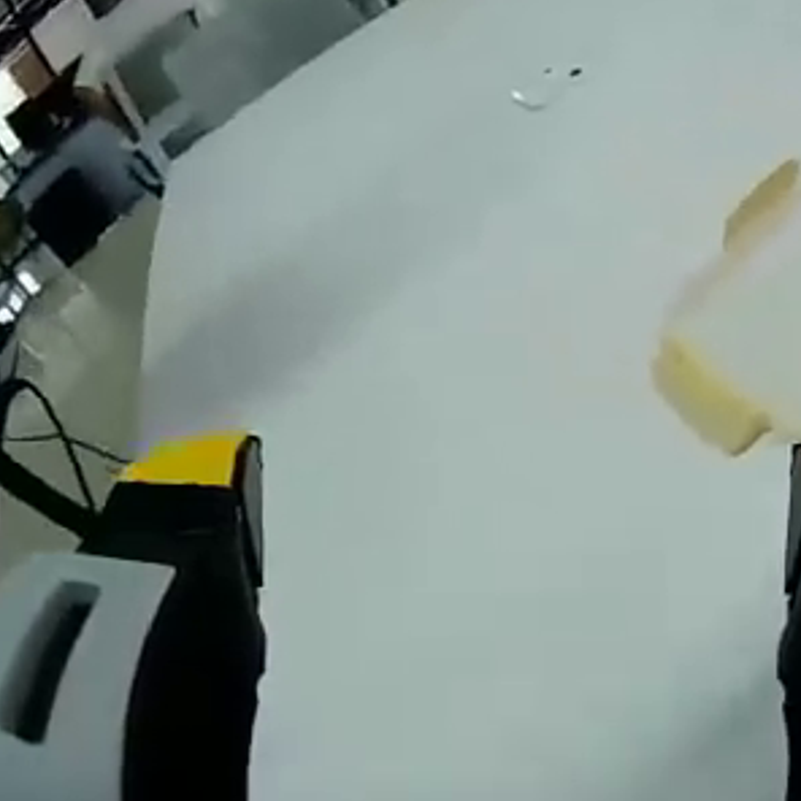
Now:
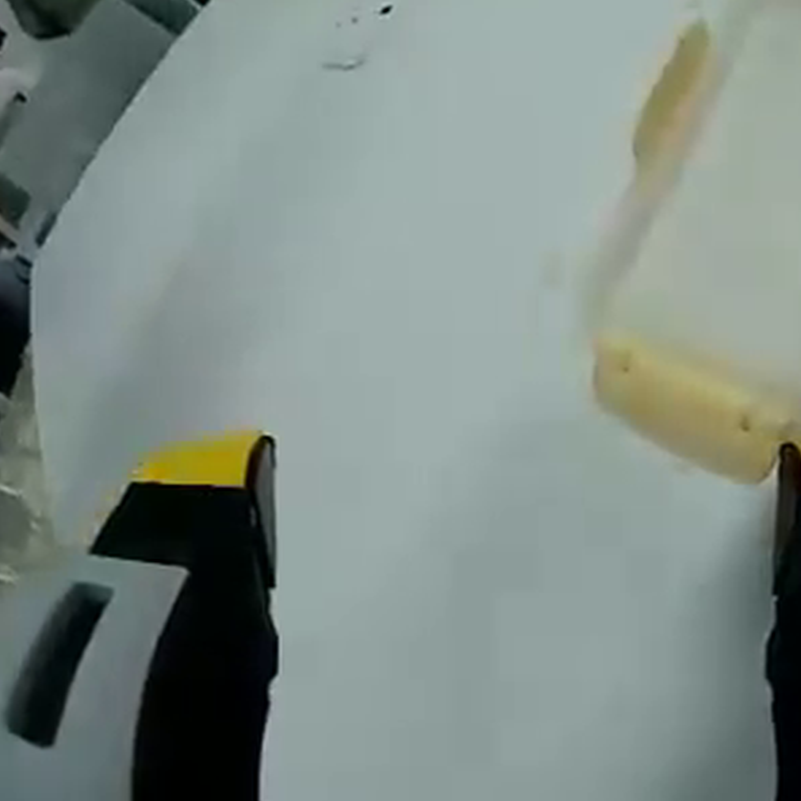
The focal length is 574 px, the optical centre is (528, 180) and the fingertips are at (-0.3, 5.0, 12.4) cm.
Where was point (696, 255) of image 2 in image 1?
[742, 312]
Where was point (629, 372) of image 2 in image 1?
[678, 371]
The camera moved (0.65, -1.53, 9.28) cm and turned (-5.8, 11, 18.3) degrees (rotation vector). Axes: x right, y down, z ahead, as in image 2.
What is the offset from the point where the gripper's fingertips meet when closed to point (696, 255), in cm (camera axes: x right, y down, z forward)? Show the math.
Same point in image 1: (742, 312)
Lens distortion: noticeable, but triangulation still works here
With the camera's turn undone = (742, 312) rotated by (5.8, -11, -18.3) degrees = (642, 196)
Disparity in y = 196 - 255 = -59 px
Pixels from centre = 196 - 180 = 16 px
Depth = (focal length × move down - pixels from centre × move ahead) / disparity = (574 × (-1.53) - 16 × 9.28) / (-59) = (-878.22 - 148.48) / (-59) = -1026.7 / (-59) = 17.4 cm
Right of the camera ≈ 5.3 cm
Down from the camera ≈ 2.4 cm
From the fingertips = (right, down, depth) - fingertips = (5.3, 2.4, 17.4) - (-0.3, 5.0, 12.4) = (5.6, -2.6, 5.0) cm
If I closed now, would that point be between the fingertips? no
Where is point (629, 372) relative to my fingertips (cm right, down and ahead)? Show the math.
Same point in image 1: (678, 371)
Lens distortion: small
With the camera's turn undone = (678, 371) rotated by (5.8, -11, -18.3) degrees = (604, 267)
Disparity in y = 267 - 372 = -105 px
Pixels from centre = 267 - 180 = 87 px
Depth = (focal length × move down - pixels from centre × move ahead) / disparity = (574 × (-1.53) - 87 × 9.28) / (-105) = (-878.22 - 807.36) / (-105) = -1685.58 / (-105) = 16.1 cm
Right of the camera ≈ 2.9 cm
Down from the camera ≈ 5.6 cm
From the fingertips = (right, down, depth) - fingertips = (2.9, 5.6, 16.1) - (-0.3, 5.0, 12.4) = (3.2, 0.6, 3.7) cm
If I closed now, would that point be between the fingertips? no
